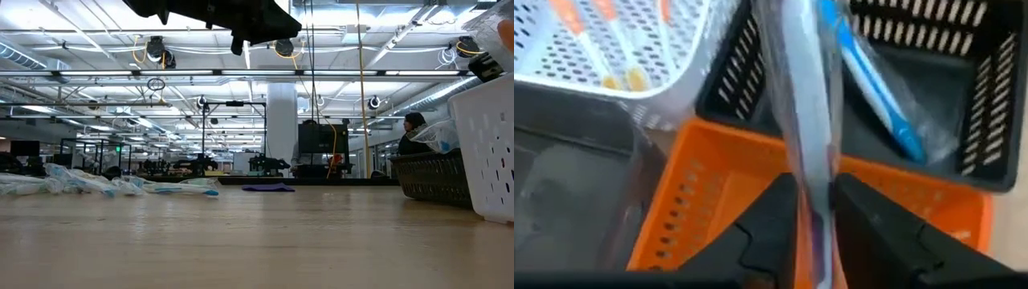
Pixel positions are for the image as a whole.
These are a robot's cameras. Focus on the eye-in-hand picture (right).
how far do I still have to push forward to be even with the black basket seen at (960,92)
The black basket seen at (960,92) is 14.1 centimeters ahead.
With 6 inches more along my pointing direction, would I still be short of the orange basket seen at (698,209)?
No
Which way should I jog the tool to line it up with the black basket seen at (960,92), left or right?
Pretty sure it's right.
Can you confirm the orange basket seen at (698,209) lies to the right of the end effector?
No
